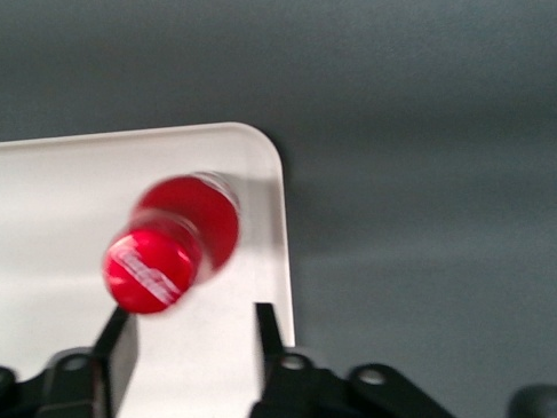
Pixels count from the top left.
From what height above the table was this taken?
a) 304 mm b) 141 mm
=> a)
